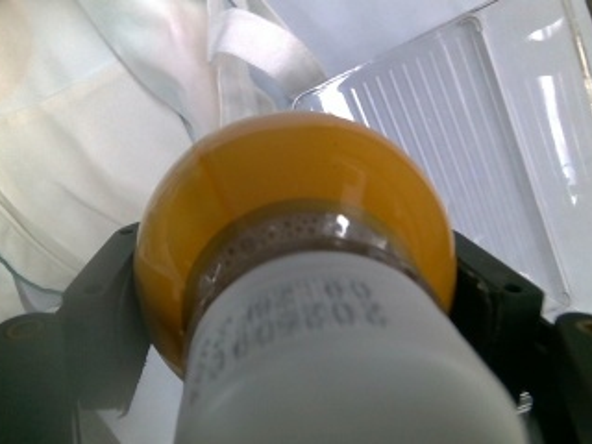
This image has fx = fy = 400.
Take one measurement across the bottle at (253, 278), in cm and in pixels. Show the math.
True size ≈ 6.4 cm
Opposite edges: (137, 279), (454, 277)
Size in the image = √((454 − 137)² + (279 − 277)²) = 317 px
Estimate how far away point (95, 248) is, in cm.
27.4
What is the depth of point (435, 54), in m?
0.291
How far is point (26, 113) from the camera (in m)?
0.307
